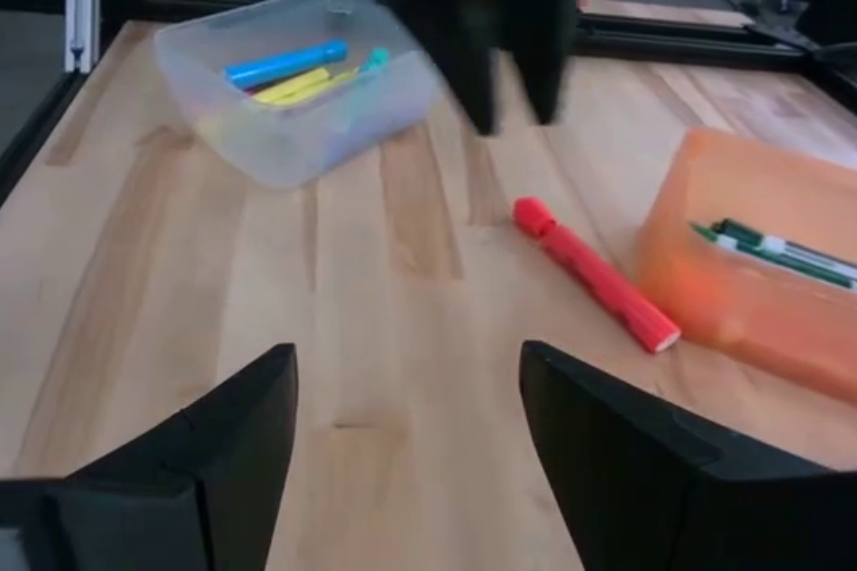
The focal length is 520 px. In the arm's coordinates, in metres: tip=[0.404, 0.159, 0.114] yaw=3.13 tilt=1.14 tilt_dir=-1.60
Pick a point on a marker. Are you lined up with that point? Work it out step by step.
Marker: pixel (595, 278)
Where the gripper would land if it went straight down: (386, 557)
Error right in the image ≈ 0.122 m
Error up in the image ≈ 0.147 m
Image right, in the arm's axes = (cos(yaw), sin(yaw)) = (cos(3.13), sin(3.13)) = (-1.000, 0.012)
Image up, in the arm's axes = (-sin(yaw), cos(yaw)) = (-0.012, -1.000)
Move = error right * image right + error up * image up = 0.122 * (-1.000, 0.012) + 0.147 * (-0.012, -1.000) = (-0.124, -0.146) m
Goal = tip + move = (0.404, 0.159) + (-0.124, -0.146) = (0.280, 0.013) m
Distance to move = sqrt((-0.124)^2 + (-0.146)^2) = 0.192 m
Lined up (within 0.02 m)? 0.192 >= 0.02, so no
